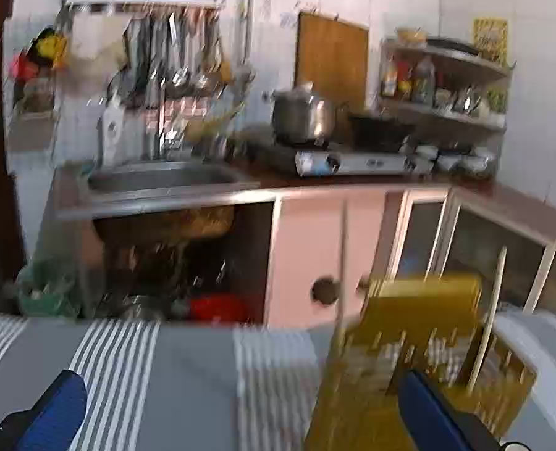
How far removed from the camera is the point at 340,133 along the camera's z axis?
1.616m

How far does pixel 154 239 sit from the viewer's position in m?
1.042

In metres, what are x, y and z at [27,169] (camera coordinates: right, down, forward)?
(-0.916, -0.232, 1.188)

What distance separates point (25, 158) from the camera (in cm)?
117.0

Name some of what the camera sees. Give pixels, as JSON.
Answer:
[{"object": "yellow slotted basket", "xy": [401, 417]}]

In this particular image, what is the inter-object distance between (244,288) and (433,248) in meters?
0.908

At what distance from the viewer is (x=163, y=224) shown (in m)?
1.037

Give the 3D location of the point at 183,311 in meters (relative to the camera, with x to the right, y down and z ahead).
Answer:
(-0.327, 0.295, 1.270)

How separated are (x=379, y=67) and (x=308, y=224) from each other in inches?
44.74

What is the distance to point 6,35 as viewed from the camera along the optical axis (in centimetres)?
97.7

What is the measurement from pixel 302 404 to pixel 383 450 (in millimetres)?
143

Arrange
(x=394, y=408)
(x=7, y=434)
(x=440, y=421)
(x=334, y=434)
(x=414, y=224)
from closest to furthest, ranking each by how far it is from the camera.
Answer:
(x=7, y=434), (x=440, y=421), (x=394, y=408), (x=334, y=434), (x=414, y=224)

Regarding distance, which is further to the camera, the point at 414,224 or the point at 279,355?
the point at 414,224

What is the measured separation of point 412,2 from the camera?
6.123ft

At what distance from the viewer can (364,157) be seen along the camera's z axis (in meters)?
1.342

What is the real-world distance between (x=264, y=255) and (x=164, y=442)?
940mm

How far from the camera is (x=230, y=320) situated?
4.347 ft

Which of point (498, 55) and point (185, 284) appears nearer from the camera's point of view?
point (185, 284)
